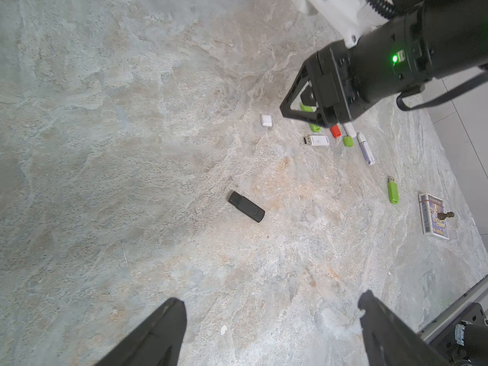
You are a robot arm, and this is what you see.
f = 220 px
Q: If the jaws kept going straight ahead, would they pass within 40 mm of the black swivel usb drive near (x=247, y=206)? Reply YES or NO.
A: NO.
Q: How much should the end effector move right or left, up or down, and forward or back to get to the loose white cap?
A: Left 13 mm, up 11 mm, forward 297 mm.
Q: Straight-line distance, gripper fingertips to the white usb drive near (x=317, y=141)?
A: 329 mm.
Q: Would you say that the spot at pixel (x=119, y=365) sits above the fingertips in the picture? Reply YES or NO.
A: NO.
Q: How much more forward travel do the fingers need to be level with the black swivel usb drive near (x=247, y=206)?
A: 187 mm.
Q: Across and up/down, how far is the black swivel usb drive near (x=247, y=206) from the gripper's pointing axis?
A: Left 37 mm, down 73 mm.
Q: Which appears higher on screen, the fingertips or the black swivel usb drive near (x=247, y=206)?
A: The black swivel usb drive near (x=247, y=206).
